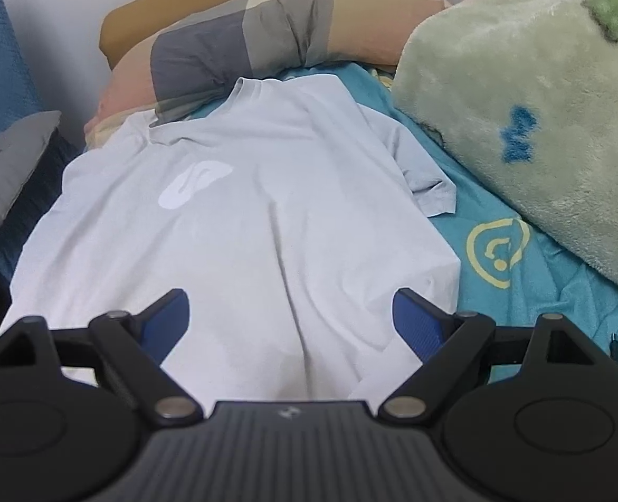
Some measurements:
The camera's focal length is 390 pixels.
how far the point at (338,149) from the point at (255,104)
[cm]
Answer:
17.5 cm
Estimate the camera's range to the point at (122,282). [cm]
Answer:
32.4 cm
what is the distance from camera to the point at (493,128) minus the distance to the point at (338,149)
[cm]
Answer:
-7.7 cm
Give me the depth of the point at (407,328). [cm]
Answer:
12.8 cm
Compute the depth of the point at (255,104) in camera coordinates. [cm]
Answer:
49.0 cm
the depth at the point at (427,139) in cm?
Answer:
39.3 cm
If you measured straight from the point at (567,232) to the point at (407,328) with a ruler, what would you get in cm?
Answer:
23.1 cm
